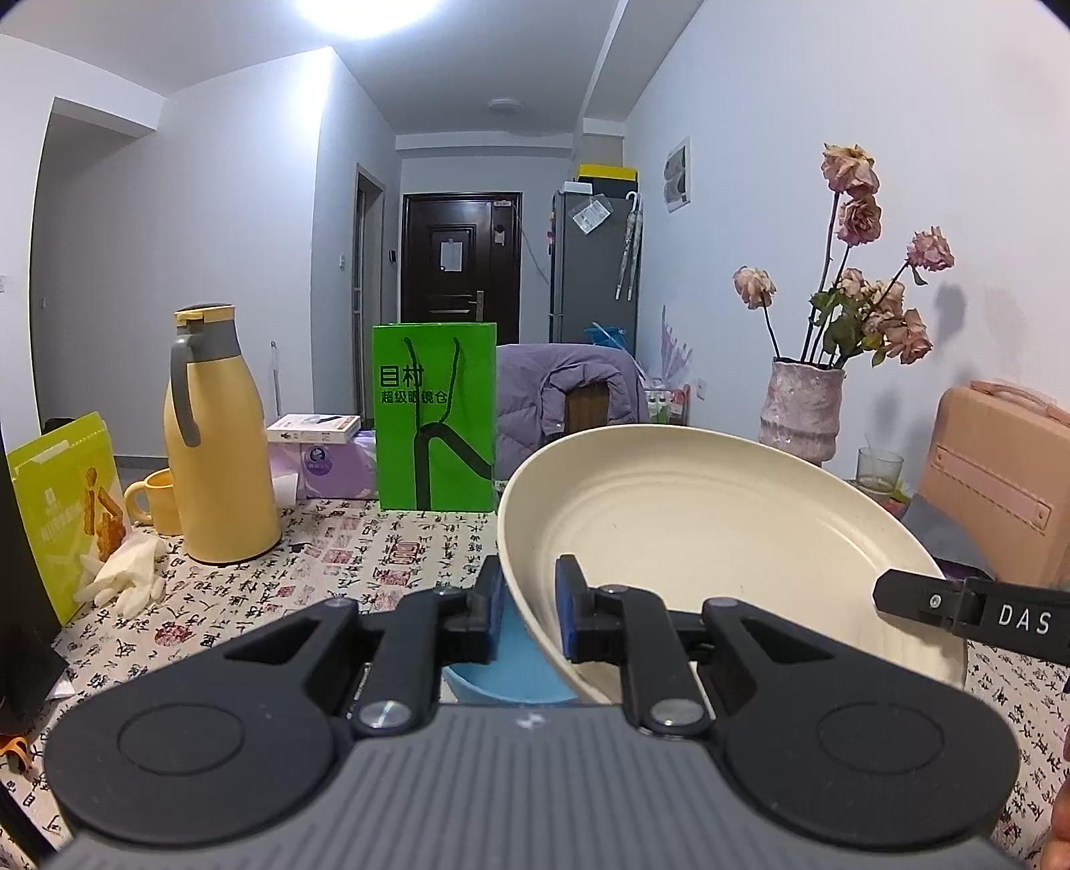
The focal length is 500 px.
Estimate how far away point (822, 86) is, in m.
0.966
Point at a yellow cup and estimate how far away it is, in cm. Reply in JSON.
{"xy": [161, 514], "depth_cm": 58.8}
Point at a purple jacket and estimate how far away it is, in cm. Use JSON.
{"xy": [536, 375], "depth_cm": 142.6}
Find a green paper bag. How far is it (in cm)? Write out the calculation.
Position in the image: (436, 427)
Opposite edges: (434, 324), (434, 510)
Size in the image = 510 - 324 = 186 px
Real size ≈ 27.8 cm
Depth = focal length × real size / size in the image = 500 × 27.8 / 186 = 74.7 cm
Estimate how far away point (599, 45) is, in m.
2.419
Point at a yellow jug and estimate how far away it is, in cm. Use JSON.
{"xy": [213, 409], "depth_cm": 50.2}
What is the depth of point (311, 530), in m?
0.654
